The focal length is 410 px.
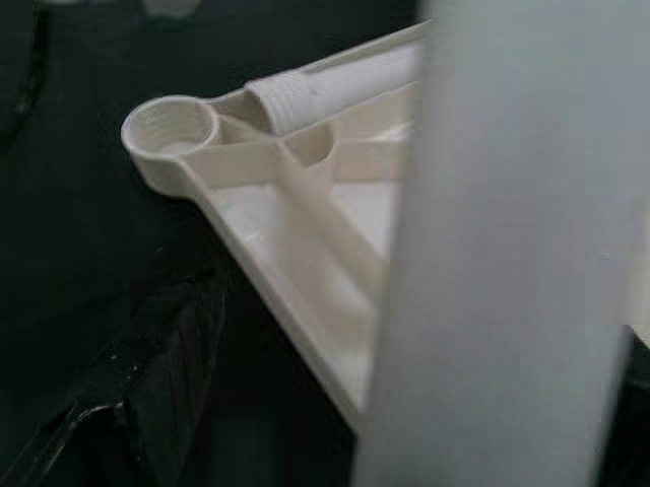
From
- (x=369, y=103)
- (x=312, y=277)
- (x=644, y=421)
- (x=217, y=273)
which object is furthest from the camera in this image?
(x=369, y=103)

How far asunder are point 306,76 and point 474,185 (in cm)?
23.0

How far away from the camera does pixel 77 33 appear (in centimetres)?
34.3

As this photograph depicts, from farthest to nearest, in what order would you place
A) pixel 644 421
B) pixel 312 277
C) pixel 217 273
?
pixel 312 277 → pixel 217 273 → pixel 644 421

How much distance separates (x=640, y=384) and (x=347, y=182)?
0.19 m

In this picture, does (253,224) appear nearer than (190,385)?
No

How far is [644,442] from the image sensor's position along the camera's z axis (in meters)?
0.06

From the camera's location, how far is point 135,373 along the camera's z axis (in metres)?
0.06

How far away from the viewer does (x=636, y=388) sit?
0.06 m

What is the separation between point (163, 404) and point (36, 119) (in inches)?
11.88

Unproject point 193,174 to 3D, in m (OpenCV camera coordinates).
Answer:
(-0.068, -0.034, 0.213)

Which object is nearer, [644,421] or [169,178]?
[644,421]

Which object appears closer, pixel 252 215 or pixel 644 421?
pixel 644 421

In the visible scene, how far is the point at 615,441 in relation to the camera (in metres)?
0.06

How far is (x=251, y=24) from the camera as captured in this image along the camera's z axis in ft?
1.17

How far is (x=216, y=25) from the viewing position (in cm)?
35.4

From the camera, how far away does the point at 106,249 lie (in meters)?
0.23

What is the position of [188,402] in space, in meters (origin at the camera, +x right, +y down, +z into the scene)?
(-0.026, 0.031, 0.076)

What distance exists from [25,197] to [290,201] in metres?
0.17

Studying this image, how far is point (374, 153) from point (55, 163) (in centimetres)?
20.5

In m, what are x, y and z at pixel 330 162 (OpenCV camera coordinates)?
(0.003, -0.045, 0.242)

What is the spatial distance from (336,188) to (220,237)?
0.238 ft

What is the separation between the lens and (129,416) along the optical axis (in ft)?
0.19
